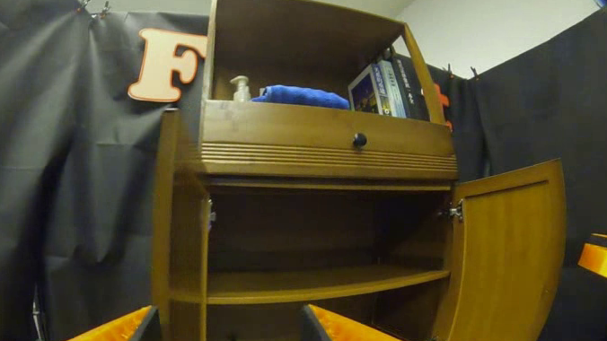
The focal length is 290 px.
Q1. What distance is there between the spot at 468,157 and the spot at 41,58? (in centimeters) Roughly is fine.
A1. 162 centimeters

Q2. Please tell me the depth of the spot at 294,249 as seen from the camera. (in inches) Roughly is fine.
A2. 30 inches

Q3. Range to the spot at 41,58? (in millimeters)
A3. 443 millimeters

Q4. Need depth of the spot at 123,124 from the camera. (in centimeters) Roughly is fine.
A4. 68 centimeters

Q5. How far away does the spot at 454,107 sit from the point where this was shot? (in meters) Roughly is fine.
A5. 1.23 meters

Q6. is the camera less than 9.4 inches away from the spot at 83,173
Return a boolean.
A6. false

